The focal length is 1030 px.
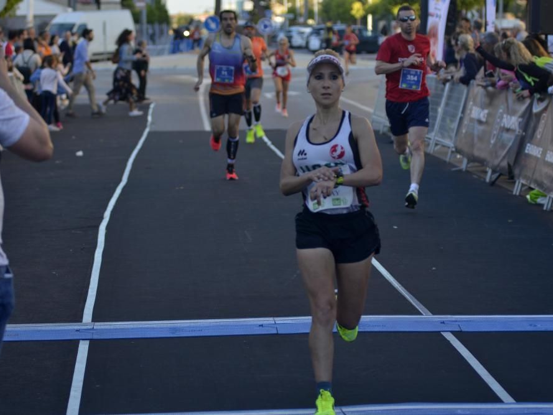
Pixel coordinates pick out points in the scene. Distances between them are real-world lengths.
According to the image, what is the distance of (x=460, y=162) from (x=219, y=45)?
14.7ft

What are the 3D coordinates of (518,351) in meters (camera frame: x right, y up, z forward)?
(1.48, -0.88, 6.32)

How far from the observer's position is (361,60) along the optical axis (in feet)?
180

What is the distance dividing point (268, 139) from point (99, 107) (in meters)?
7.33

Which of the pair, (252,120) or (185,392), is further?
(252,120)

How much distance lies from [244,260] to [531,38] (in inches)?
280

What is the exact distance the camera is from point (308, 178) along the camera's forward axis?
5.11 meters

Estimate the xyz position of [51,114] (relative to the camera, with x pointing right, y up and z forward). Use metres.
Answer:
(-4.79, 1.99, 21.94)

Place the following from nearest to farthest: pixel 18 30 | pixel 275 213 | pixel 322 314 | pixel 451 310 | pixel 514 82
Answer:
1. pixel 322 314
2. pixel 451 310
3. pixel 275 213
4. pixel 514 82
5. pixel 18 30

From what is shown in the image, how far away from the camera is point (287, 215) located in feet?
36.6

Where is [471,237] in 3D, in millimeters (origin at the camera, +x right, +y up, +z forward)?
(1889, -295, 9979)

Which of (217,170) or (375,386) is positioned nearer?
(375,386)

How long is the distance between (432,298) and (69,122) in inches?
691

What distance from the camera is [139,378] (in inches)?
230

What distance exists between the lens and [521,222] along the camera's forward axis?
426 inches

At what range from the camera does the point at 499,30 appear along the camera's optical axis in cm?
2282

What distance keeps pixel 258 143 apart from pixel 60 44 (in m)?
15.0

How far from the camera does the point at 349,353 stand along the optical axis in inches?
249

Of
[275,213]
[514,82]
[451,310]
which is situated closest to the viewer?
[451,310]

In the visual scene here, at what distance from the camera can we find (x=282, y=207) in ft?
38.2

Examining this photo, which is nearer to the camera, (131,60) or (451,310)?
(451,310)

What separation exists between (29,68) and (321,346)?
59.4 feet

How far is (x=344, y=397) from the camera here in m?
5.51
